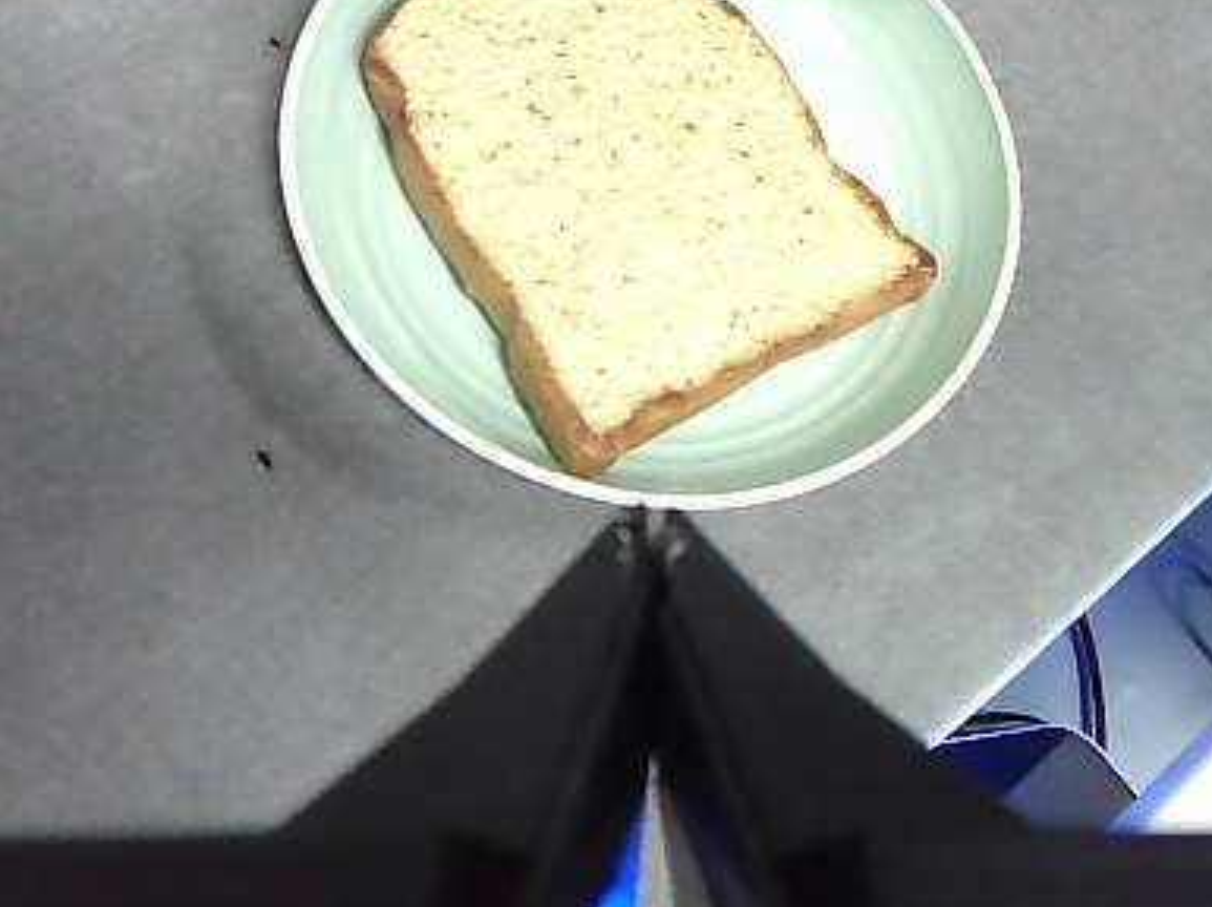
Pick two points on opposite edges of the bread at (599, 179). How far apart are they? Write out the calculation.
Actual span ≈ 10.9 cm
Edge pixels: (450, 263), (786, 76)
Apparent span = √((786 - 450)² + (263 - 76)²) = 385 px
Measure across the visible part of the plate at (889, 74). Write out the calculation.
Actual span ≈ 19.7 cm
Edge pixels: (281, 179), (1015, 179)
Apparent span = 1015 - 281 = 734 px
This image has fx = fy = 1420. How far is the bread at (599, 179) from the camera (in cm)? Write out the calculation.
Distance = focal length · actual span / apparent span = 1420 · 10.9 / 385 = 40.2 cm
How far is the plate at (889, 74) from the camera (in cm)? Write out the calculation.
Distance = focal length · actual span / apparent span = 1420 · 19.7 / 734 = 38.1 cm
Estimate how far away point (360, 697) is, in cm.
33.2
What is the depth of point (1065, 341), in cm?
40.4
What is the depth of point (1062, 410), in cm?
39.5
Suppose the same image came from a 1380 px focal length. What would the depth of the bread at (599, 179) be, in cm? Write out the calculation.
Distance = focal length · actual span / apparent span = 1380 · 10.9 / 385 = 39.1 cm
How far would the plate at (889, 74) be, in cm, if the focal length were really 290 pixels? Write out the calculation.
Distance = focal length · actual span / apparent span = 290 · 19.7 / 734 = 7.8 cm
